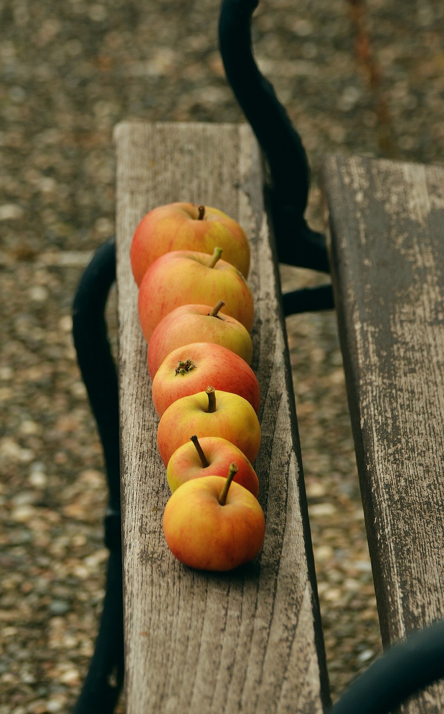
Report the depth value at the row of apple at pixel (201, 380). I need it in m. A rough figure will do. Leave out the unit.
0.69
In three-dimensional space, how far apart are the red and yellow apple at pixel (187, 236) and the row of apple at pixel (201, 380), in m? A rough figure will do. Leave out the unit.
0.15
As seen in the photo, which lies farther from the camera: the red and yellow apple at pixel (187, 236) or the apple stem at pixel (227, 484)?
red and yellow apple
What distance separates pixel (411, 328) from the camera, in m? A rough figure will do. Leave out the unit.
0.84
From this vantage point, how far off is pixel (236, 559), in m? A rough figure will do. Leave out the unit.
0.63
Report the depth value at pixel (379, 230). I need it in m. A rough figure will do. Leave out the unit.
0.92
